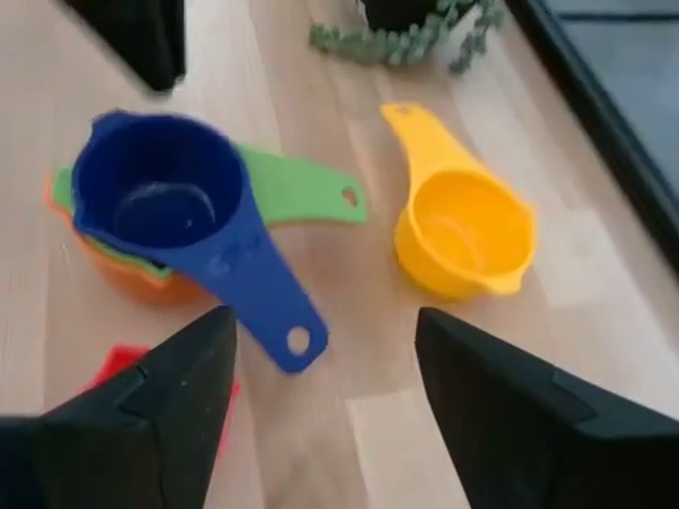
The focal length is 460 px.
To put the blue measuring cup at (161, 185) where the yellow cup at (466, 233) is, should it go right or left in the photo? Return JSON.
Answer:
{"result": "right"}
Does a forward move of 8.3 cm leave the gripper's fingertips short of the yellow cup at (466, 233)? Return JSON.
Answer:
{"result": true}
